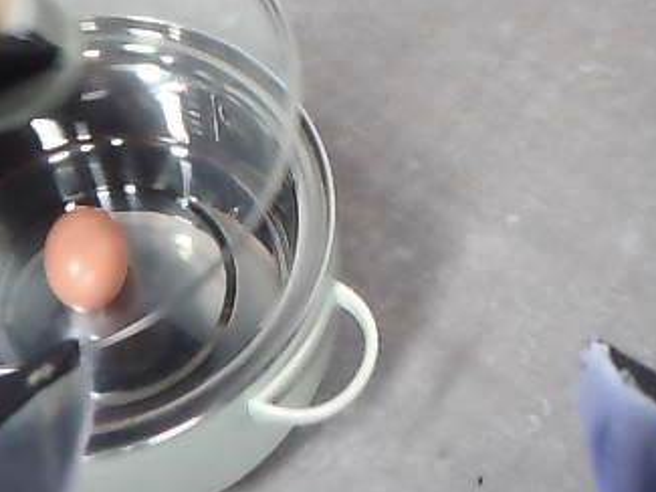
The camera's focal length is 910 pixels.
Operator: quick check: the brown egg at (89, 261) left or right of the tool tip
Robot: Left
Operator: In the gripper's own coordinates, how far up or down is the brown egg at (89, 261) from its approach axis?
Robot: Down 13 cm
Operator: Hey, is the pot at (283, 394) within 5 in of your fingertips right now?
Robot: No
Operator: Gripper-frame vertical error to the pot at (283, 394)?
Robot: Down 16 cm
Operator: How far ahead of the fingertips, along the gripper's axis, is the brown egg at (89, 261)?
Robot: About 30 cm
